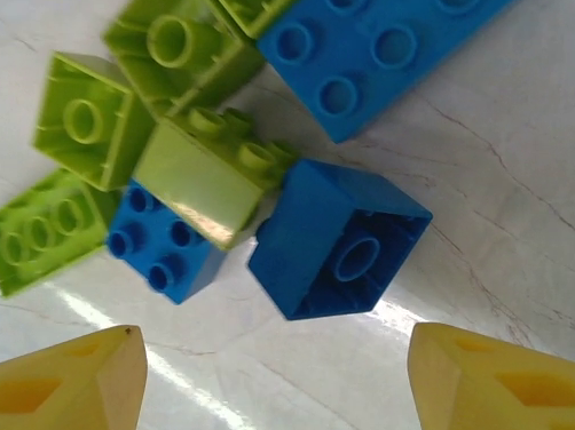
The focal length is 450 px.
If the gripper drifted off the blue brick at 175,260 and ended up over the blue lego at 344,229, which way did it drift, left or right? right
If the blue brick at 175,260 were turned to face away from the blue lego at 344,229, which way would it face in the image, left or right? left
